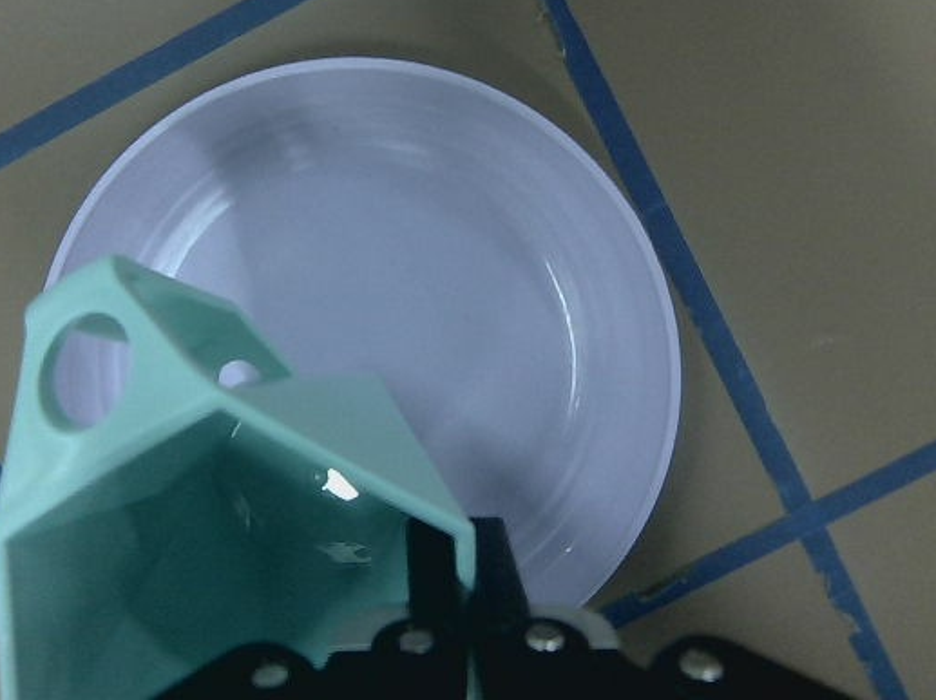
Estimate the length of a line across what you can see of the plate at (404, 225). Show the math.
Physical size ≈ 18.6 cm
Opposite edges: (168, 117), (671, 446)
Apparent size = sqrt((671 - 168)^2 + (446 - 117)^2) = 601 px
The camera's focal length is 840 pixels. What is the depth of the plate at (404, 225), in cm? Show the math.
Distance = focal length * physical size / apparent size = 840 * 18.6 / 601 = 26.0 cm
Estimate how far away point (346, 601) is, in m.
0.219
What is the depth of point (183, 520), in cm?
20.4
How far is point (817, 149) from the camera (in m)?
0.277
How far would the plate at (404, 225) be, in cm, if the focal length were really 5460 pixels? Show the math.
Distance = focal length * physical size / apparent size = 5460 * 18.6 / 601 = 169.0 cm
